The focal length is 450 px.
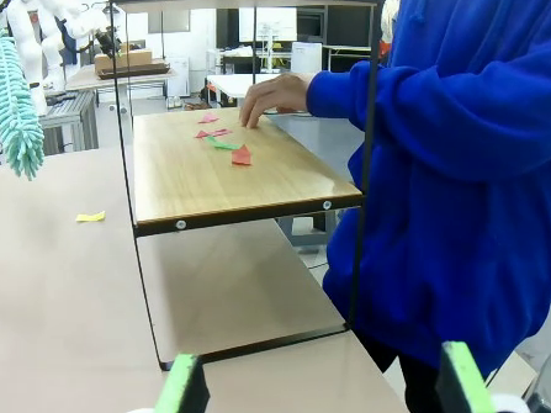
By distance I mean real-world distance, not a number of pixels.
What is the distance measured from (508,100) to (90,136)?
265.0cm

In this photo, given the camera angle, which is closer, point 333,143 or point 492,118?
point 492,118

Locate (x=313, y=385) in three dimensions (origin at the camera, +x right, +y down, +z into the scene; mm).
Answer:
(35, 169, 397)

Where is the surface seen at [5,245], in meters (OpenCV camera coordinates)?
(-0.439, 0.058, 0.628)

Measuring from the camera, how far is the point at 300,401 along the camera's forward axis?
14.87 inches

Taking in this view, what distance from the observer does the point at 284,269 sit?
23.17 inches

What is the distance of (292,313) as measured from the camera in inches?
19.70

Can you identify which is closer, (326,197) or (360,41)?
(326,197)

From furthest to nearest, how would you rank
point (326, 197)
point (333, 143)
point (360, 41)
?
1. point (360, 41)
2. point (333, 143)
3. point (326, 197)

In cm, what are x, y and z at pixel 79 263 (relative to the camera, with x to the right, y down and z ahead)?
(-27.9, 7.7, 58.5)

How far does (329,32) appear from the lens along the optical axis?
683.2 centimetres

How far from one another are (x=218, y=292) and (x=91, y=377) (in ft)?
0.63

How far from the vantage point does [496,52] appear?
1.202 feet

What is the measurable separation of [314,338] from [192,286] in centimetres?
17.5

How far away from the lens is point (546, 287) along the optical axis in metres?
0.41

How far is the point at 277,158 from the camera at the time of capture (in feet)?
1.61

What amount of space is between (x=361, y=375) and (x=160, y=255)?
1.104ft

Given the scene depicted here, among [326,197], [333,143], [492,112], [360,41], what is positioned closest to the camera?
[492,112]

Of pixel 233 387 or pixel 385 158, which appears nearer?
pixel 233 387

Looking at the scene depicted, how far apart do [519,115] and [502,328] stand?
25.0 cm

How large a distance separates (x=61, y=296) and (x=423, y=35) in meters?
0.54

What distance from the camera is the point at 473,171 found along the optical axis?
369 mm

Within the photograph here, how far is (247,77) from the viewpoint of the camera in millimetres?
2264
